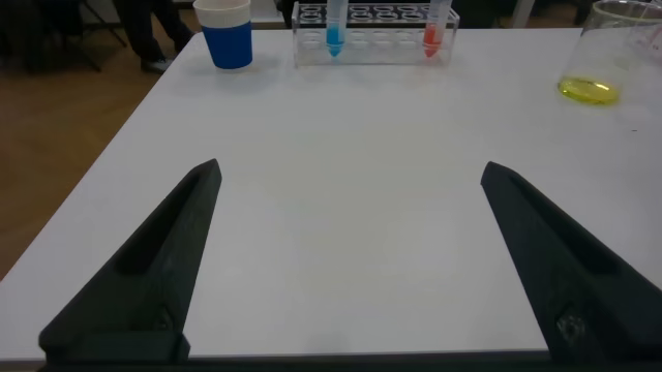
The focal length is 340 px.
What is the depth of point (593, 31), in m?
0.39
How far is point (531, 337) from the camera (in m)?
0.22
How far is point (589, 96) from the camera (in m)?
0.42
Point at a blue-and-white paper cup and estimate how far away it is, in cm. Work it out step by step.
Position in the image: (223, 14)
Edge pixels: (204, 35), (251, 33)
Size in the image = √((251 - 204)² + (35 - 33)²) = 47 px
True size ≈ 6.3 cm
Depth = focal length × true size / size in the image = 340 × 6.3 / 47 = 45.6 cm
